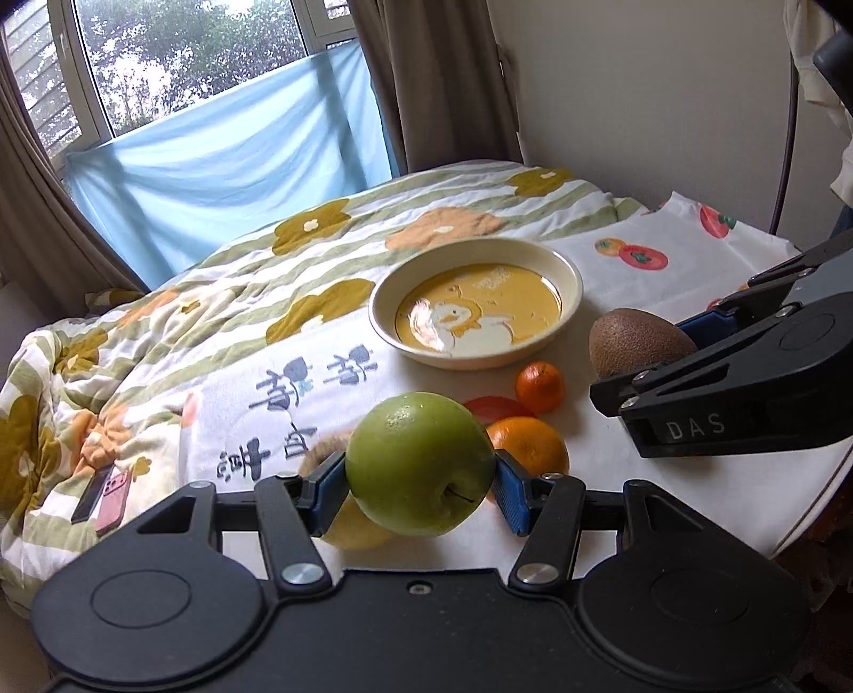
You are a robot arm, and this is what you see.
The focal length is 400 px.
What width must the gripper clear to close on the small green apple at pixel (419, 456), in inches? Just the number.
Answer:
1.9
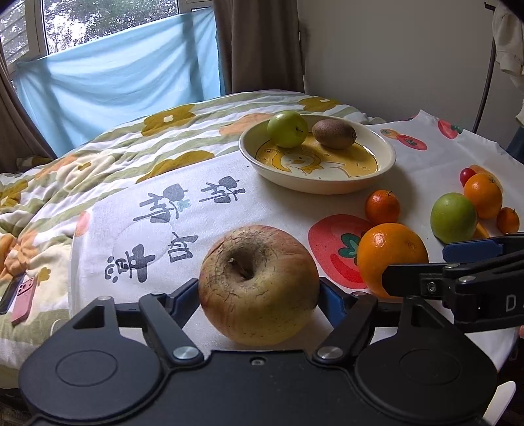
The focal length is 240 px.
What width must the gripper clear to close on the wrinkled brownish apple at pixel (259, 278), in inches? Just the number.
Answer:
2.5
